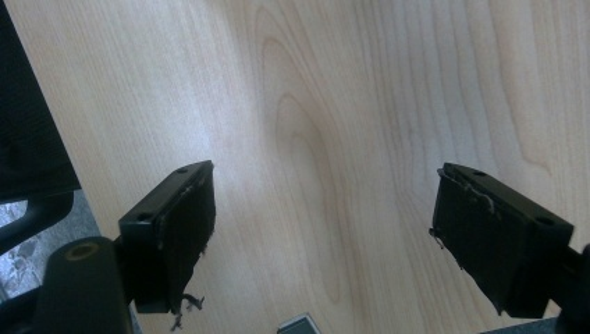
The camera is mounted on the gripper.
Distance of pixel x=86, y=74 from the lens?
Options: 0.16 m | 0.34 m

0.16 m

Estimate depth: pixel x=317, y=248.
Options: 0.18 m | 0.35 m | 0.25 m | 0.13 m

0.18 m

Pixel x=333, y=152 is how far from the camera?
Options: 0.08 m | 0.33 m | 0.17 m

0.17 m

